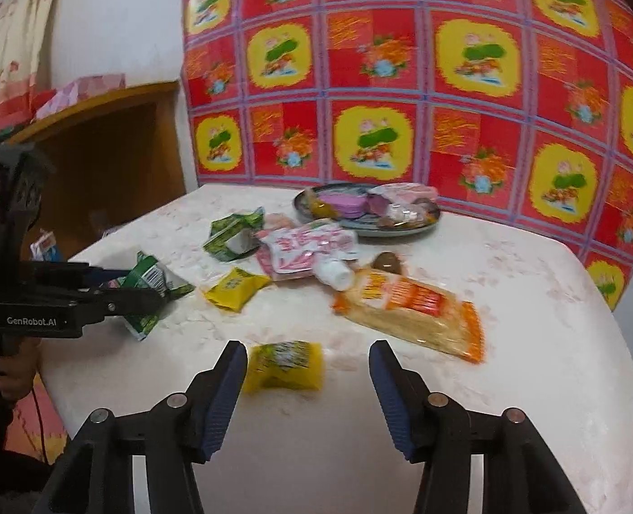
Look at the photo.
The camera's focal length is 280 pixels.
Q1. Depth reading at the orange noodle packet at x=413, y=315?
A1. 0.15 metres.

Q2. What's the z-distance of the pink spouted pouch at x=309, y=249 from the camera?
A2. 0.20 metres.

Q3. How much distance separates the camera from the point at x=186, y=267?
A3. 0.24 metres.

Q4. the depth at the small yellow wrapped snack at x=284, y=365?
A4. 0.13 metres.

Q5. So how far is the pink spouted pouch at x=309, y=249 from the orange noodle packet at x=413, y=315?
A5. 0.09 metres.

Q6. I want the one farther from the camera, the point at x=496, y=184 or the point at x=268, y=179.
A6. The point at x=268, y=179.

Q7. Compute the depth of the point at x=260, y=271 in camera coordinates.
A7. 0.23 metres.

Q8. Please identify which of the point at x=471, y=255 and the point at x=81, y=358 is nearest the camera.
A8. The point at x=81, y=358.

